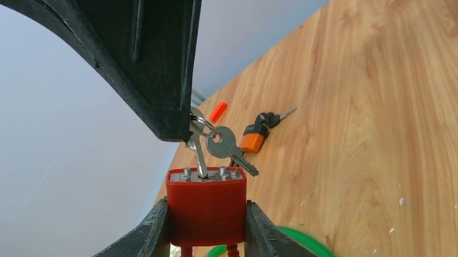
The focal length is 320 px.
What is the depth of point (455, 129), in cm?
25.8
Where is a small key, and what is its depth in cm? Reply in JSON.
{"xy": [223, 148], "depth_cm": 14.1}
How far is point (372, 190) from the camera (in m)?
0.29
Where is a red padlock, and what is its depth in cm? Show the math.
Position in the image: (205, 200)
Opposite edges: (168, 207), (245, 205)
Size in pixels = √((245 - 168)² + (207 - 205)²) = 77 px
Actual size ≈ 3.2 cm
Depth = focal length × actual size / size in pixels = 320 × 3.2 / 77 = 13.3 cm
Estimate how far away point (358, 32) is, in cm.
45.8
